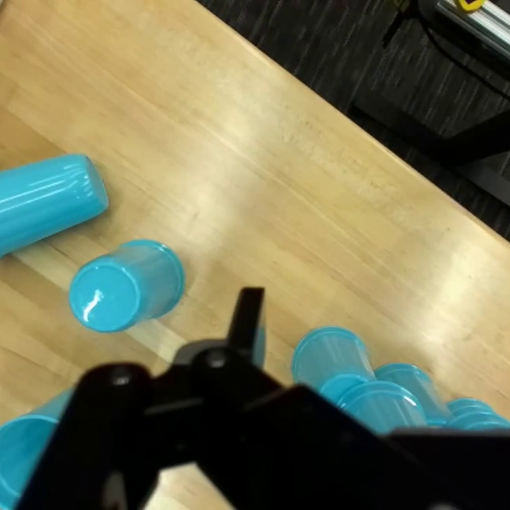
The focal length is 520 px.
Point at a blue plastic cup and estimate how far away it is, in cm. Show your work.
Location: (1, 210)
Endpoints: (11, 169), (29, 244)
Span in the image = √((29 - 11)² + (244 - 169)²) = 77 px
Actual span ≈ 6.4 cm
Depth = focal length × actual span / span in the image = 520 × 6.4 / 77 = 43.2 cm
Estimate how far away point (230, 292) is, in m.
0.498
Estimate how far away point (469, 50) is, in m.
0.585
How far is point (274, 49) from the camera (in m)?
1.489
